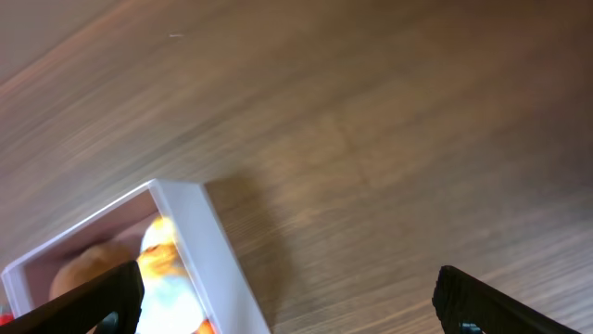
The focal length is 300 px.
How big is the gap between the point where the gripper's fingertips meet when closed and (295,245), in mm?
240

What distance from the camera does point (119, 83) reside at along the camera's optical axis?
1.300 feet

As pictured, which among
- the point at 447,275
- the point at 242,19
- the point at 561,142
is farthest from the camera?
the point at 242,19

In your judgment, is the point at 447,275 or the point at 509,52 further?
the point at 509,52

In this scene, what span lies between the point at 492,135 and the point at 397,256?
0.156 metres

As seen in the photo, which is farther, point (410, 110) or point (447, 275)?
point (410, 110)

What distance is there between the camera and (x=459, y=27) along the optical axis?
12.58 inches

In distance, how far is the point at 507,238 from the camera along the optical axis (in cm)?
28.9

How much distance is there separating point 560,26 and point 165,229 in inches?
17.70

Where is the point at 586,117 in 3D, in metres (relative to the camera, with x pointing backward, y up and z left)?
(-0.288, 0.047, -0.283)

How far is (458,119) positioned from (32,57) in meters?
0.569

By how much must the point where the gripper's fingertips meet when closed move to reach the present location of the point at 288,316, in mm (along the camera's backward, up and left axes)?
(-227, -127, 5)

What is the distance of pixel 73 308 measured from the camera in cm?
6.4

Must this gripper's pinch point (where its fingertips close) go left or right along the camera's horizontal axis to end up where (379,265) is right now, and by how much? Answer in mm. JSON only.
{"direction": "right", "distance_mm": 89}

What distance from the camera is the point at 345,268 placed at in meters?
0.316

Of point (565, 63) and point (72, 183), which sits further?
point (72, 183)

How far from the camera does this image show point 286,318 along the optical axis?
322 mm

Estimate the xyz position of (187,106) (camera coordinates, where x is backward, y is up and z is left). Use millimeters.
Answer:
(-373, 74, 132)

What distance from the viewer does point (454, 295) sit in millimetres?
86

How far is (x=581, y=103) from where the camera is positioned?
11.41 inches

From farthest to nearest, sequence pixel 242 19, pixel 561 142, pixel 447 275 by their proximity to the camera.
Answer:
pixel 242 19
pixel 561 142
pixel 447 275

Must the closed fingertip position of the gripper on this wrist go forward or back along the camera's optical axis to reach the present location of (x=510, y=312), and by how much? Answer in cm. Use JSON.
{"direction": "back", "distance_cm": 2.9}

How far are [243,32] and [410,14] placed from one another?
195 millimetres

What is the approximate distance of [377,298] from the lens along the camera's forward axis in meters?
0.307

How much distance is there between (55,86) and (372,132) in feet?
1.433

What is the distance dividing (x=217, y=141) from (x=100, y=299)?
298 millimetres

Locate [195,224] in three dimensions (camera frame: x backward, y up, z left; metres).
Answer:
(-0.293, -0.058, 0.096)
